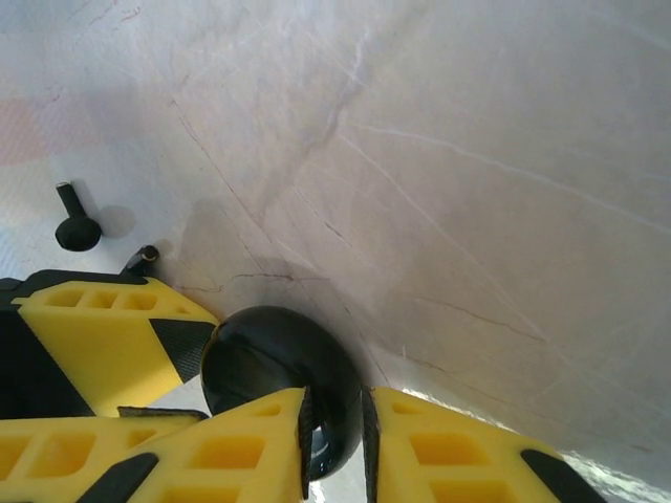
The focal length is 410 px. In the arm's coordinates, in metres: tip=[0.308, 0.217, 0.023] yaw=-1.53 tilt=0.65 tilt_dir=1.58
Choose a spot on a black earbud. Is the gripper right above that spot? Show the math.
Black earbud: at (78, 235)
Where the gripper would land: (344, 400)
Gap right in the picture ≈ -0.144 m
Gap up in the picture ≈ 0.005 m
Picture right, in the arm's axes = (cos(yaw), sin(yaw)) = (cos(-1.53), sin(-1.53)) = (0.041, -0.999)
Picture up, in the arm's axes = (-sin(yaw), cos(yaw)) = (0.999, 0.041)
Move = gap right · picture right + gap up · picture up = -0.144 · (0.041, -0.999) + 0.005 · (0.999, 0.041) = (-0.001, 0.144) m
New position = tip + move = (0.308, 0.217) + (-0.001, 0.144) = (0.307, 0.361) m
Distance to move = √((-0.001)² + 0.144²) = 0.144 m
Lined up (within 0.02 m)? 0.144 ≥ 0.02, so no
